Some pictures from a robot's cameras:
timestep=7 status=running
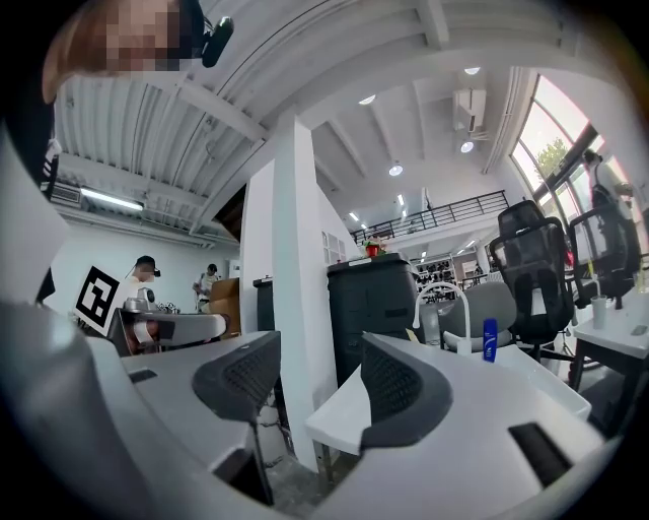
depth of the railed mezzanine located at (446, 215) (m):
4.66
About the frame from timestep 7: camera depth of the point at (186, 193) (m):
1.95
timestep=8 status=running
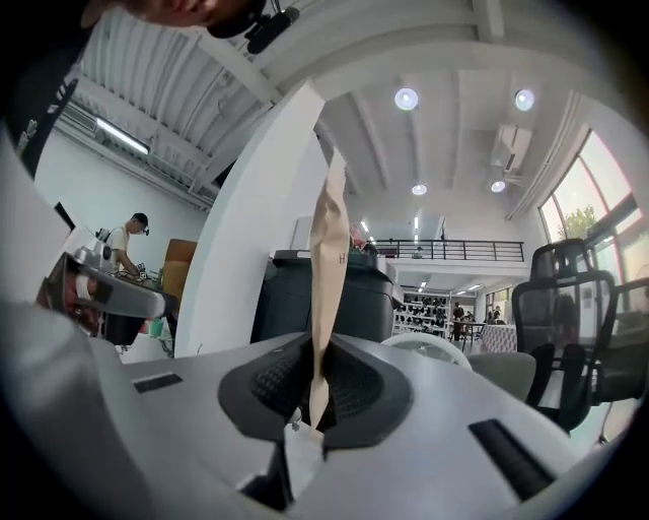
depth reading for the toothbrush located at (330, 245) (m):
0.09
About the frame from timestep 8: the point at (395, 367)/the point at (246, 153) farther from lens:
point at (246, 153)
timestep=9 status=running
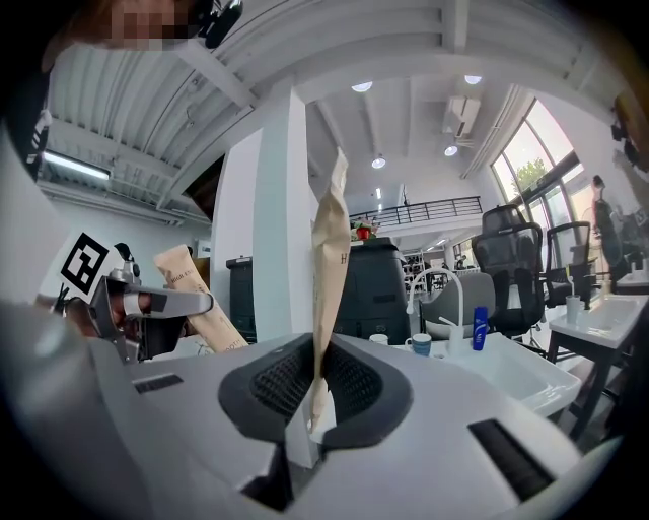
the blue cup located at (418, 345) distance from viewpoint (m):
0.48
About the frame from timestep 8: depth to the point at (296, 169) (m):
0.75
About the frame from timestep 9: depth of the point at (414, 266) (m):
5.53
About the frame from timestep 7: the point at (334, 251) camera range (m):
2.64
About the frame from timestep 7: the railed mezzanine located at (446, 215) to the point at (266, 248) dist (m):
6.18
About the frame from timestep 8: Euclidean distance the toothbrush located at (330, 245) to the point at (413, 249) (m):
6.20
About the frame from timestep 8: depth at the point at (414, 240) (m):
5.29
